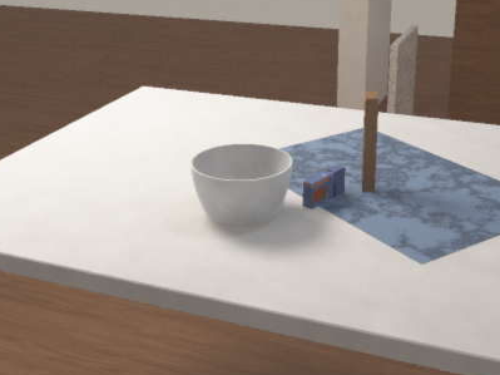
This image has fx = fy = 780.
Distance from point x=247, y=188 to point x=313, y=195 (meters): 0.13
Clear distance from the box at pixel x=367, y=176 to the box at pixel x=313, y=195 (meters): 0.03
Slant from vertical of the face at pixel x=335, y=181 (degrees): 1
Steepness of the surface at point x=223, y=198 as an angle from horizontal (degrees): 79
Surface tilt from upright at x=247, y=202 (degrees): 13
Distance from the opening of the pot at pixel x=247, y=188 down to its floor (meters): 0.07
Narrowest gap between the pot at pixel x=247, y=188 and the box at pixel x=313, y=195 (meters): 0.02
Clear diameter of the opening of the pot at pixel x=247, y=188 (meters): 0.14
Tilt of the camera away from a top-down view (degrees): 67
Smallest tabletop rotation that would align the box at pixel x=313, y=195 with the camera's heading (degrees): 40
